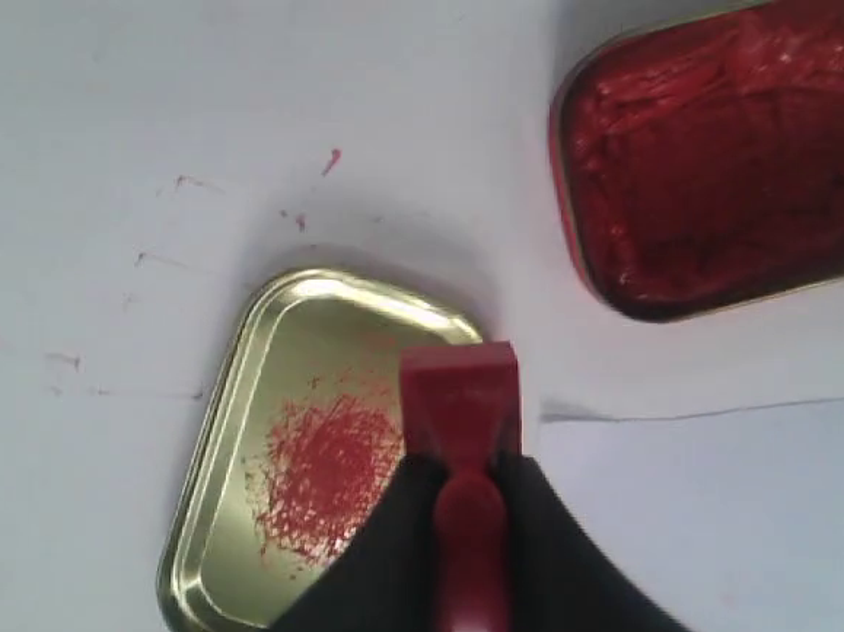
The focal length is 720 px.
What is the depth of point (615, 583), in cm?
7.9
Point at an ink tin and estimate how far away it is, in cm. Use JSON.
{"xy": [566, 190], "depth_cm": 21.4}
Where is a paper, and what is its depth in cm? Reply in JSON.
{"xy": [707, 524], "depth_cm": 24.7}
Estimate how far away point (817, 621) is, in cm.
25.3
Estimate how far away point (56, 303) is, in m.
0.227
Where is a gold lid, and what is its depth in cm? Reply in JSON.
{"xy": [232, 453], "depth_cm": 23.6}
